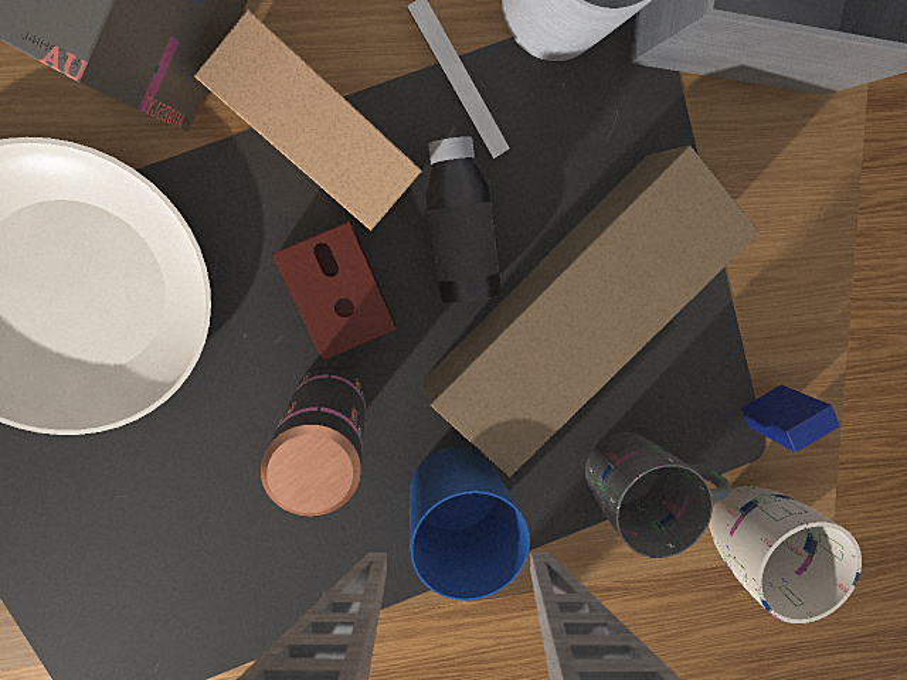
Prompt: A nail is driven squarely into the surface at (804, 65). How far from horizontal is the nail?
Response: 0 degrees.

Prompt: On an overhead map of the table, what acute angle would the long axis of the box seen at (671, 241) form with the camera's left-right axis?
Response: 45 degrees.

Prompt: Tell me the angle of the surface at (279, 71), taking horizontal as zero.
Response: 0 degrees.

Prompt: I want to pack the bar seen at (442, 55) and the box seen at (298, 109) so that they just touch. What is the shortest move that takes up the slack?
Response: 5.3 cm.

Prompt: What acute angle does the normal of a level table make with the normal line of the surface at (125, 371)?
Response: 21 degrees.

